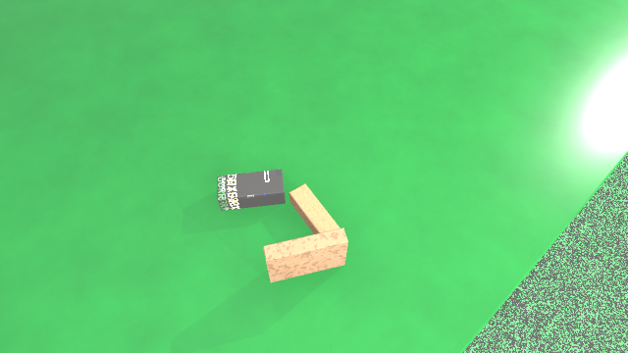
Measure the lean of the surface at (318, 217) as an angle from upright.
90°
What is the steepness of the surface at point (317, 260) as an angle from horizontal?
90°
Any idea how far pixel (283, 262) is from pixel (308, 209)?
6.7 centimetres
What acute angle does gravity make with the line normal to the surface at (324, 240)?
1°
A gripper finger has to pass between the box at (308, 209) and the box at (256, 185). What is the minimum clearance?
0.4 centimetres
